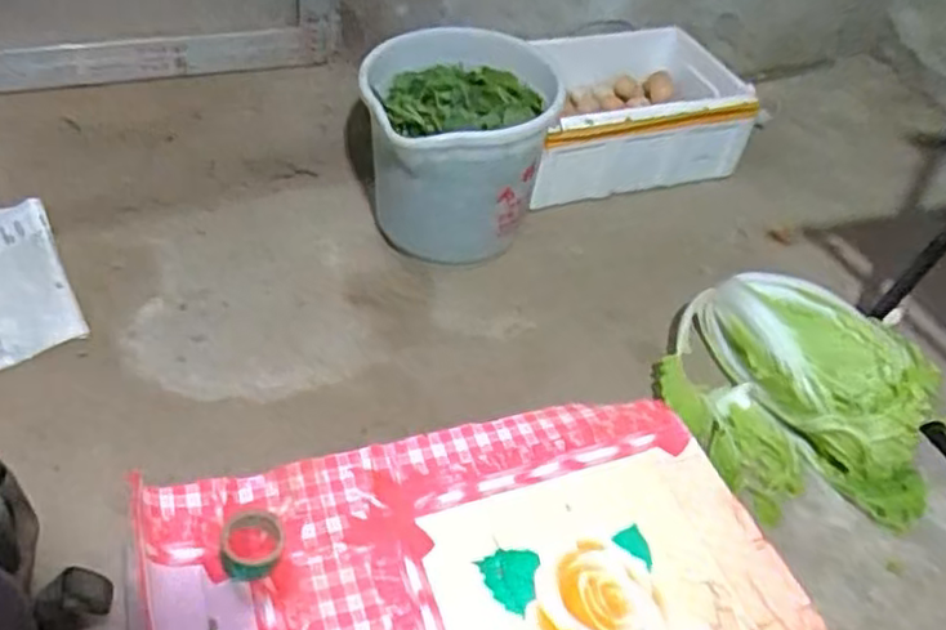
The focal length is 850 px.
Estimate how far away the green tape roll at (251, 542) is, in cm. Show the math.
Opposite edges: (251, 510), (251, 582)
True size ≈ 4.3 cm
Size in pixels = 582 − 510 = 72 px
Distance = focal length × true size ÷ size in pixels = 850 × 4.3 ÷ 72 = 50.8 cm
